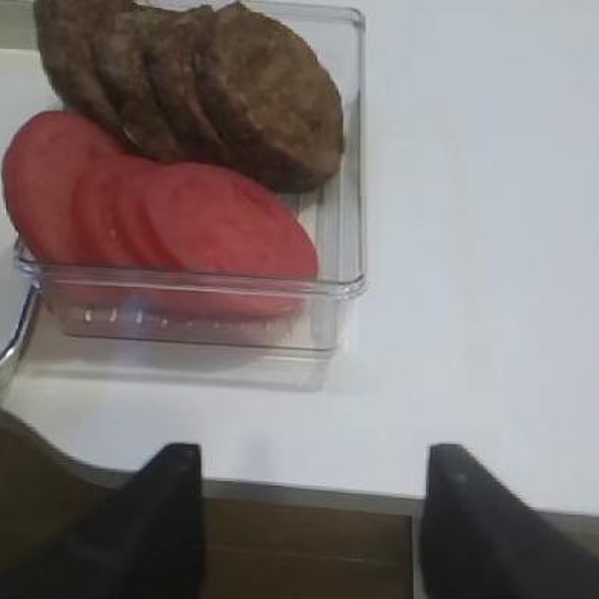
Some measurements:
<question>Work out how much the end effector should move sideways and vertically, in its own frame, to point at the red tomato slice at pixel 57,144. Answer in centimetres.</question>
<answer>Left by 10.3 centimeters, then up by 3.1 centimeters.</answer>
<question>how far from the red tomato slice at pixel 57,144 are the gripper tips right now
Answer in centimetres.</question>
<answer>23.3 centimeters.</answer>
